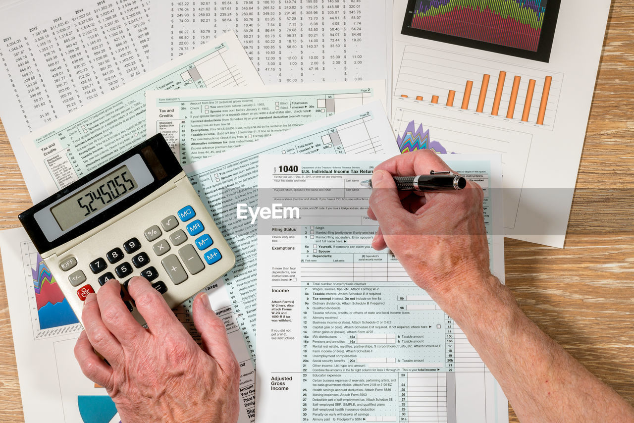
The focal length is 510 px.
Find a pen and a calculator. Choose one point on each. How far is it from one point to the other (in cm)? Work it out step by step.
Pen: at (427, 183), depth ≈ 40.6 cm
Calculator: at (131, 229), depth ≈ 45.9 cm
Gap in the image plane ≈ 25.8 cm
Depth gap = 45.9 - 40.6 = 5.3 cm
Straight-line distance = √(gap in the image plane² + depth gap²) = √(25.8² + 5.3²) = 26.3 cm
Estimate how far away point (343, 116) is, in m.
0.501
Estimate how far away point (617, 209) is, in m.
0.492
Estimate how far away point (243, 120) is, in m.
0.504
